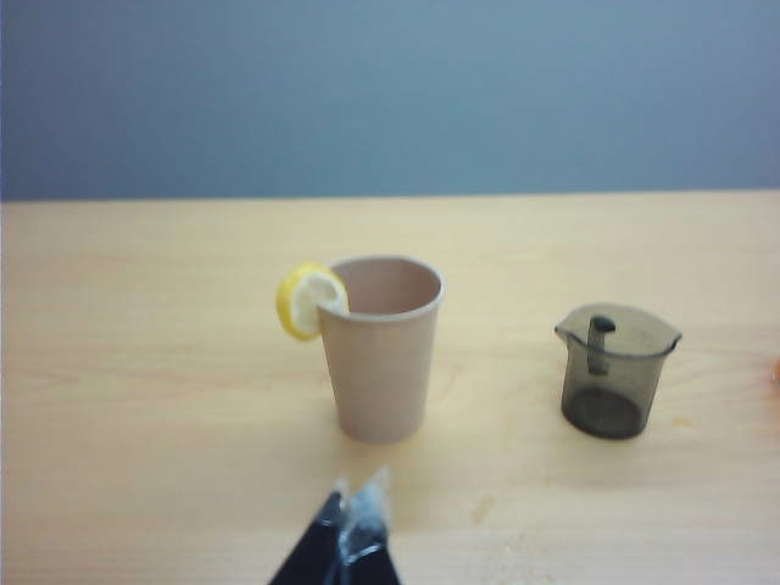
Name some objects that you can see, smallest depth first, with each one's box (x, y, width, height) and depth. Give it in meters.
beige cup: [319, 256, 125, 186], 0.282 m
lemon slice: [277, 262, 72, 78], 0.282 m
gray transparent measuring cup: [555, 303, 126, 136], 0.295 m

